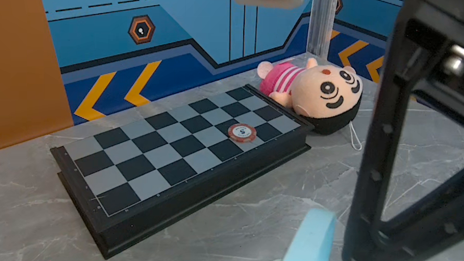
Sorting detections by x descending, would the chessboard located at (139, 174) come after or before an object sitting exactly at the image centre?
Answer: After.
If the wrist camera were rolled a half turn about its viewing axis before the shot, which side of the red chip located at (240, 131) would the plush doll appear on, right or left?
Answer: Left.
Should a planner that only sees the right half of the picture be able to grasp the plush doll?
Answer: Yes.
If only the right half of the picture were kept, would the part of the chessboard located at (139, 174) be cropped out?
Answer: Yes.
